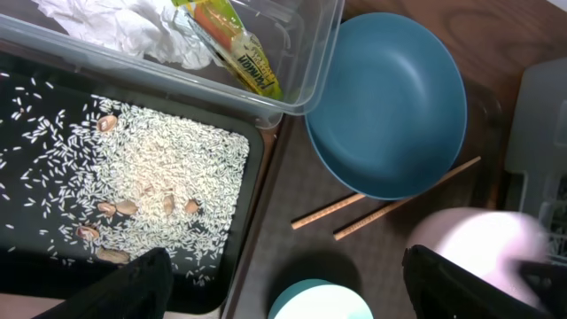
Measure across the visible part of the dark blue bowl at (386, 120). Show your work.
True size ~ 19.9 cm
Edge pixels: (360, 192), (423, 28)
Apparent size = sqrt((423 - 360)**2 + (192 - 28)**2) = 176 px
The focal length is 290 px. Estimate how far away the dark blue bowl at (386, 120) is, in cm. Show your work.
Distance from the camera = focal length * true size / apparent size = 290 * 19.9 / 176 = 32.8 cm
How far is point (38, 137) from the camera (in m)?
0.264
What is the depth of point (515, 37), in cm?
42.5
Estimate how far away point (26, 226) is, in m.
0.261
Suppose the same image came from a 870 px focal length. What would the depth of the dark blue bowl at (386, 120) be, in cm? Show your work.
Distance from the camera = focal length * true size / apparent size = 870 * 19.9 / 176 = 98.4 cm
